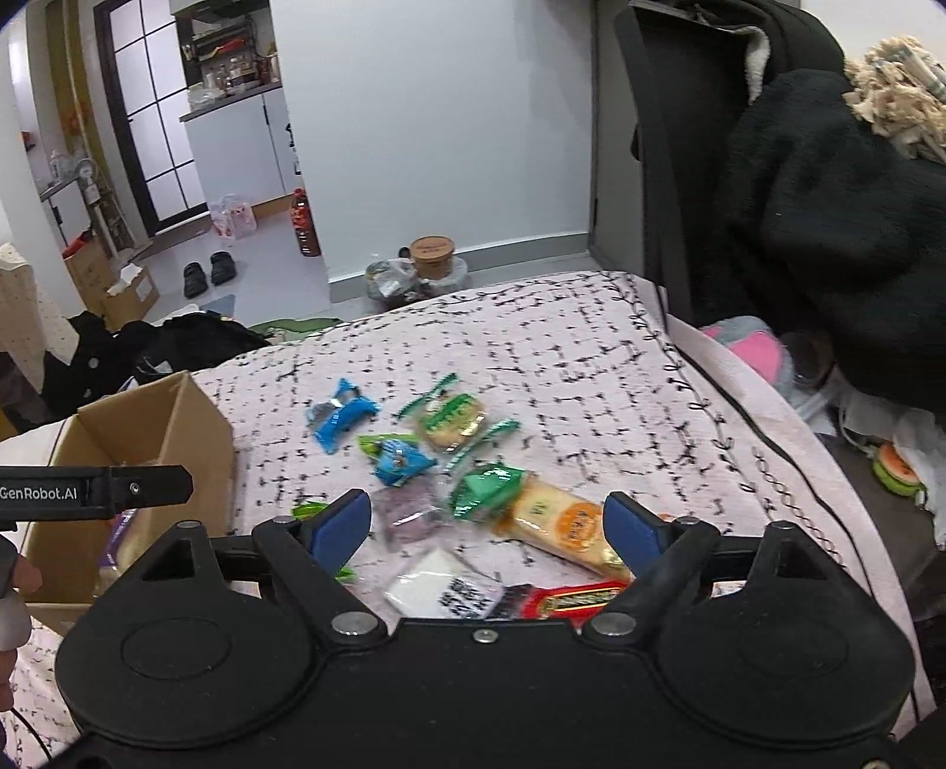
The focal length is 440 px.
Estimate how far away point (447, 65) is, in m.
1.017
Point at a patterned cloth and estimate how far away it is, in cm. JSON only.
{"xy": [573, 354], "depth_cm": 39.4}
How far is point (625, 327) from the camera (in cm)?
39.4
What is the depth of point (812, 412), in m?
0.317
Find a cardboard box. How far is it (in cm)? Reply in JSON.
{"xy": [136, 423], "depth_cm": 30.4}
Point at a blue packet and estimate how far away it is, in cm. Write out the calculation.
Location: (330, 417)
Opposite edges: (313, 437), (361, 393)
Apparent span = √((361 - 313)² + (437 - 393)²) = 65 px
Physical span ≈ 5.6 cm
Distance from the camera = focal length · physical span / apparent span = 440 · 5.6 / 65 = 37.9 cm
